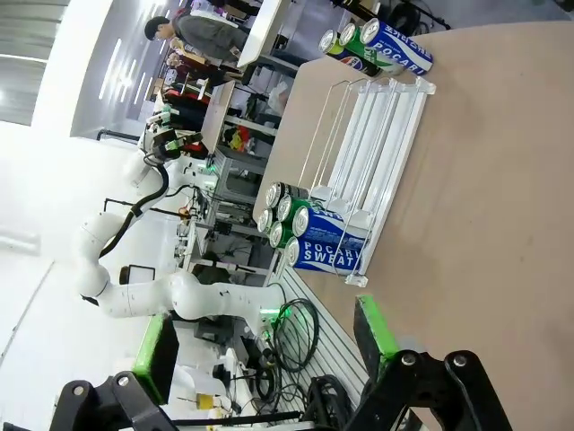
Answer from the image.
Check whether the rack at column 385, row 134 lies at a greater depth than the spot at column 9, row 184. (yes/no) no
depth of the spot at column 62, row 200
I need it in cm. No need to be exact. 363
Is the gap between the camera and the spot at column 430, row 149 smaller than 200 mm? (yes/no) no
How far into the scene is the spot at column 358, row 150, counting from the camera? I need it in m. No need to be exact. 0.66
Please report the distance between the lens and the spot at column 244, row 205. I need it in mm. 3040
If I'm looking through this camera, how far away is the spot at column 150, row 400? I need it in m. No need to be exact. 0.08
